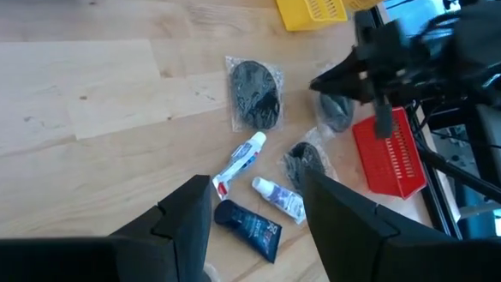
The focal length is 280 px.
(1) What advance is still needed to bring the fingertips level with the dark-blue tube located at column 253, row 227? Roughly is fine. Reply in plain English.
Solution: Along where the gripper points, the separation between its tips and the dark-blue tube located at column 253, row 227 is 15cm.
(2) Determine whether the small white tube located at column 282, row 197 is within 50cm of the end-effector fingertips.
Solution: yes
(3) For pointing straight at the dark-blue tube located at column 253, row 227, is the needed shift up or down in the camera frame? Reply in plain English.
Solution: To point right at the dark-blue tube located at column 253, row 227, the image-frame shift for the gripper is down.
